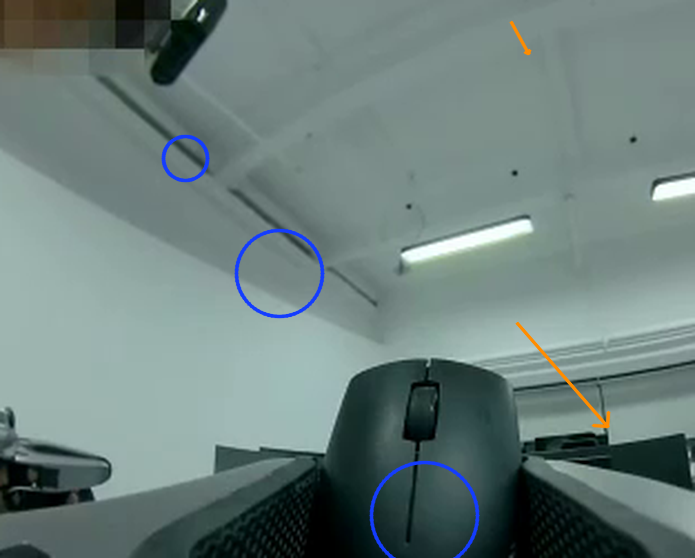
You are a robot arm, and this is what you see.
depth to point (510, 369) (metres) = 3.2
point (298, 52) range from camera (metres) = 2.1
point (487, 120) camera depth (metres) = 2.3
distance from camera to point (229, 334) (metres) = 2.7
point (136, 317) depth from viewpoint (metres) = 2.1
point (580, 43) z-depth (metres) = 1.6
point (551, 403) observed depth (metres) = 3.2
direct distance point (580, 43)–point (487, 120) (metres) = 0.9
